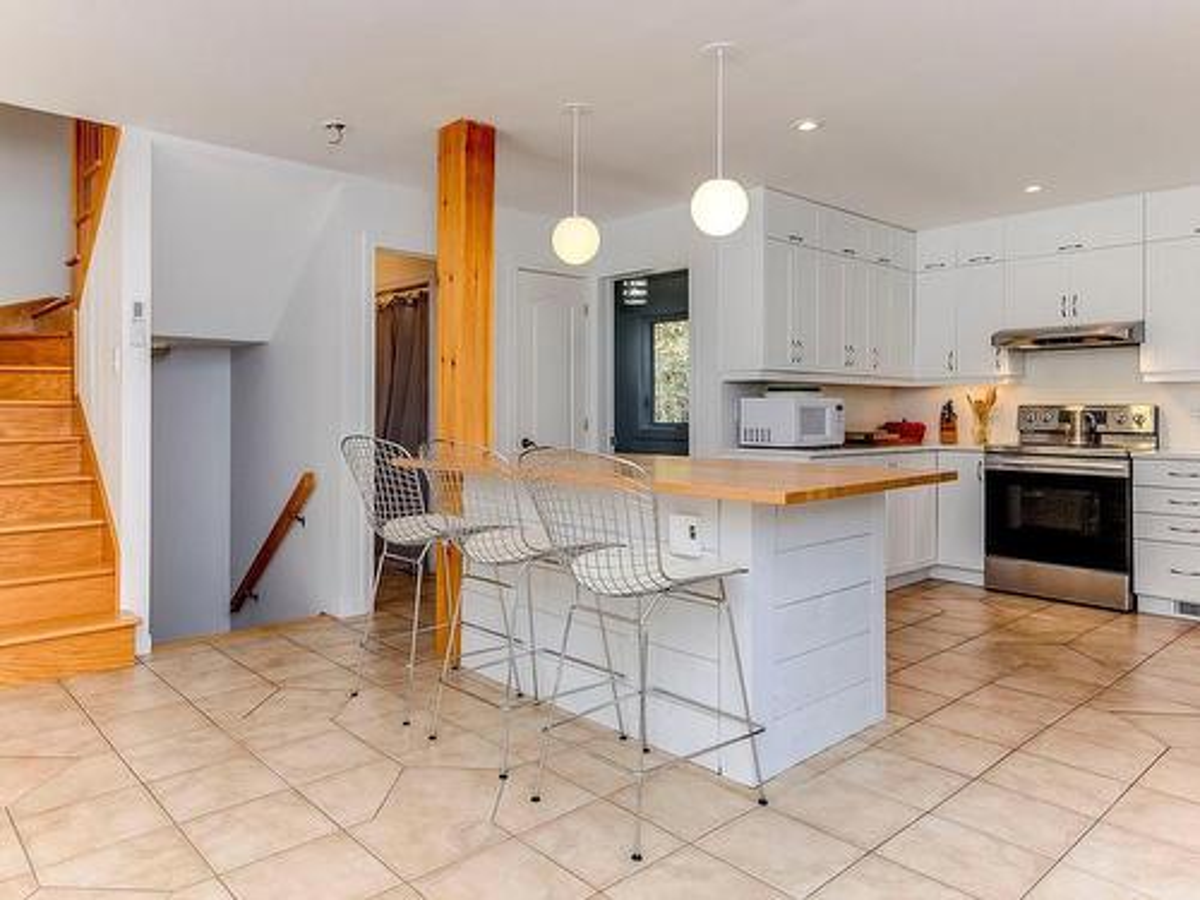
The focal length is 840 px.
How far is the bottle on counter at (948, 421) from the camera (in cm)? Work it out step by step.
Endpoints: (948, 399), (948, 445)
True size ≈ 32.7 cm
Apparent size = 445 − 399 = 46 px
Depth = focal length × true size / apparent size = 840 × 32.7 / 46 = 597.1 cm
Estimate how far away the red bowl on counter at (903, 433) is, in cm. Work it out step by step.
Endpoints: (881, 428), (925, 430)
True size ≈ 32.0 cm
Apparent size = √((925 − 881)² + (430 − 428)²) = 44 px
Depth = focal length × true size / apparent size = 840 × 32.0 / 44 = 610.9 cm
